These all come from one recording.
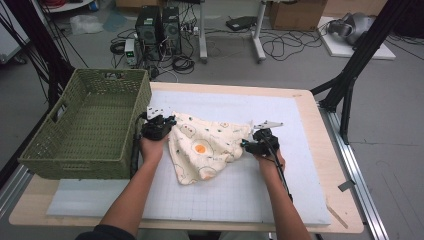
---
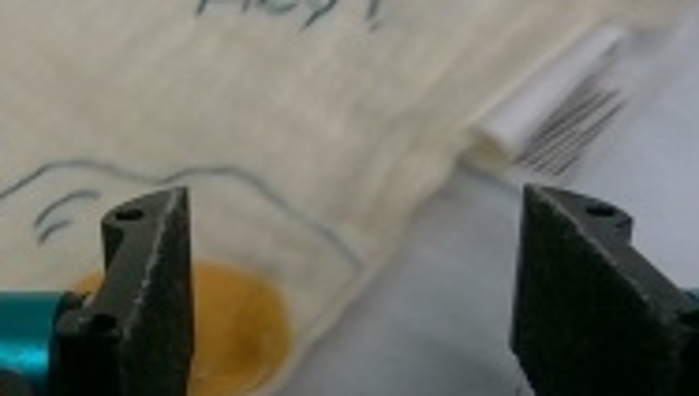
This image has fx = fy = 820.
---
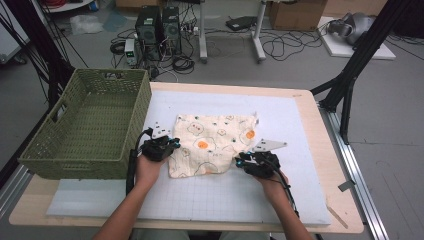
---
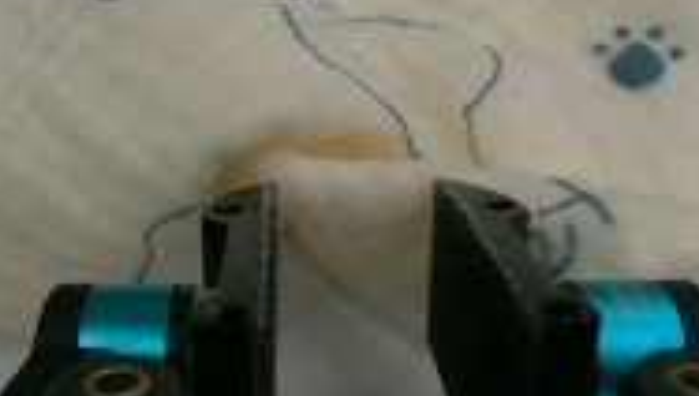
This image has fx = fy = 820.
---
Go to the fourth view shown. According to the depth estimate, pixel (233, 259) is 8 centimeters from the camera.
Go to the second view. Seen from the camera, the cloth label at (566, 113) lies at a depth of 12 centimeters.
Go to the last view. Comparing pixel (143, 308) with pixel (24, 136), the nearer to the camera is pixel (143, 308).
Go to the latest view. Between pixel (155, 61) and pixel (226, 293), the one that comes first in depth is pixel (226, 293).
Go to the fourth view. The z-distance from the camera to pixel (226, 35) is 15 centimeters.
